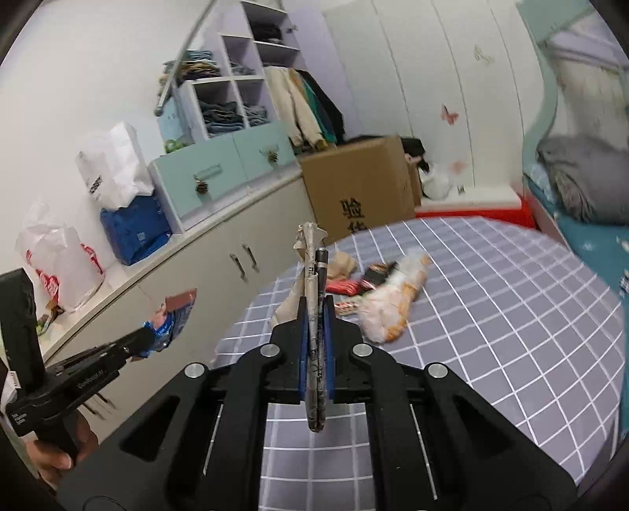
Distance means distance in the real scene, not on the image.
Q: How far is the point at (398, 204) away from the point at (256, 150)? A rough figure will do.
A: 27 inches
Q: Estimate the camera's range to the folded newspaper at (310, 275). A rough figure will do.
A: 5 inches
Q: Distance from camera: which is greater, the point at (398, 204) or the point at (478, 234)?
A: the point at (398, 204)
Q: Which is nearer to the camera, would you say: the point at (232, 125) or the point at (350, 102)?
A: the point at (232, 125)
